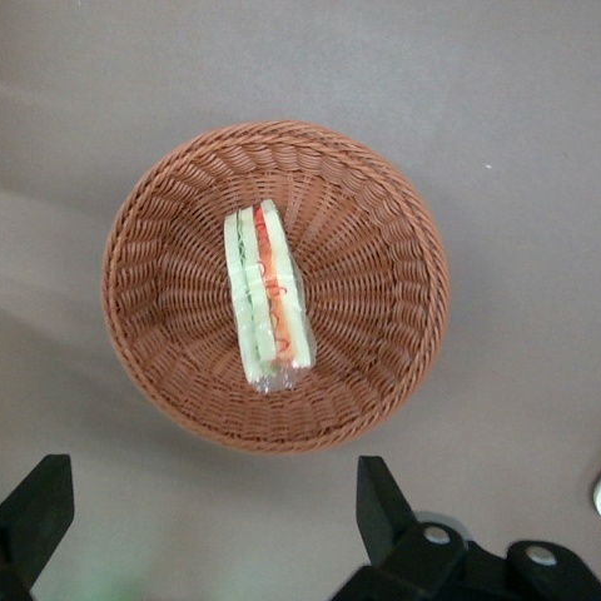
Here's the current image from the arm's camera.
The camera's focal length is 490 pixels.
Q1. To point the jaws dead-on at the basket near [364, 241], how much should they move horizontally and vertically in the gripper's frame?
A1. 110 mm right / 65 mm up.

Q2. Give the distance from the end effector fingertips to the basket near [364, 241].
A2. 302 mm.

